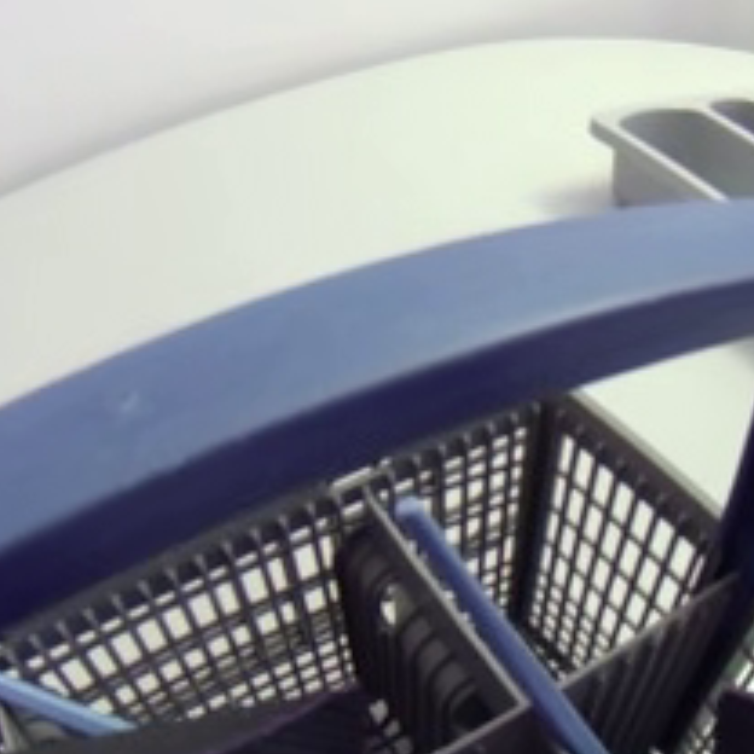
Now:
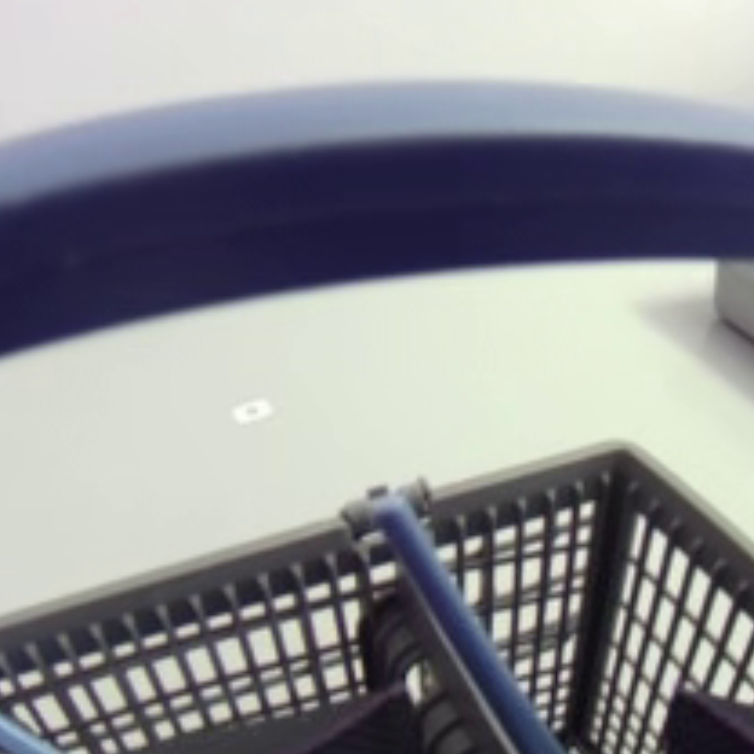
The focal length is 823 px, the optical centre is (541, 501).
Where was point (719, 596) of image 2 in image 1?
[641, 506]
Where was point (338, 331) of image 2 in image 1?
[253, 249]
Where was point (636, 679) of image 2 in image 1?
[570, 572]
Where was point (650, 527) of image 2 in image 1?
[577, 447]
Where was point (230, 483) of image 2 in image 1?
hidden
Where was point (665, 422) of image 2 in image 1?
hidden
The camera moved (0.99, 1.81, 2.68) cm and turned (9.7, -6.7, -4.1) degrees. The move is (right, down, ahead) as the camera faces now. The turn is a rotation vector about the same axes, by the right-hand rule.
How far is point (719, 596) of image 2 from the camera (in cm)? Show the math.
Match in image 1: (641, 506)
Lens distortion: small
With the camera's turn undone = (641, 506) rotated by (-9.7, 6.7, 4.1) degrees = (737, 660)
Shift in y = 660 - 596 = 64 px
Pixels from centre = 660 - 501 = 159 px
Depth = (focal length * move down - pixels from centre * move ahead) / shift = (823 * 1.81 - 159 * 2.68) / 64 = (1489.63 - 426.12) / 64 = 1063.51 / 64 = 16.6 cm
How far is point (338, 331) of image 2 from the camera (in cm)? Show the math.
Match in image 1: (253, 249)
Lens distortion: too large to triangulate
Estimated depth: about 45.4 cm
